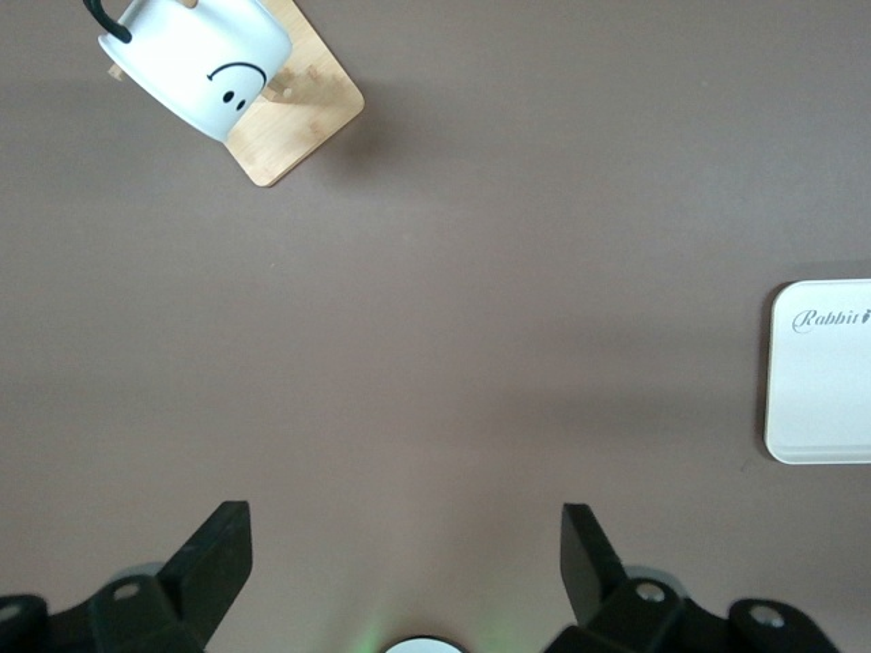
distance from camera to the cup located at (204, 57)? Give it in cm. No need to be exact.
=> 31
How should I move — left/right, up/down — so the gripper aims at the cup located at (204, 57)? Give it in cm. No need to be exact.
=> 13 to the left, then 21 up
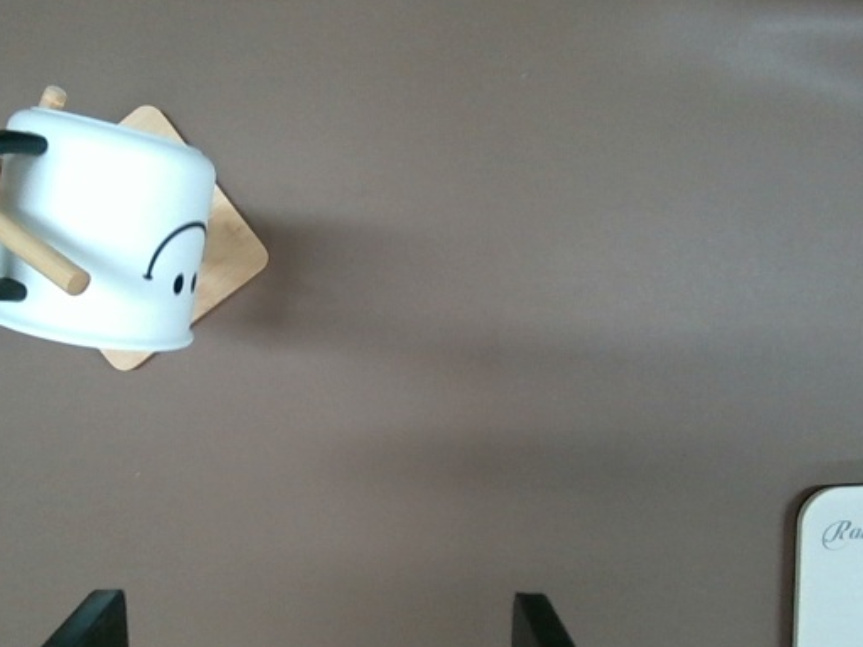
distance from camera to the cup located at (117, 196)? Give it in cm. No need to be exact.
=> 25
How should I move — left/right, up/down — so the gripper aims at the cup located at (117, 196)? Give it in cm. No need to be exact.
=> 8 to the left, then 13 up
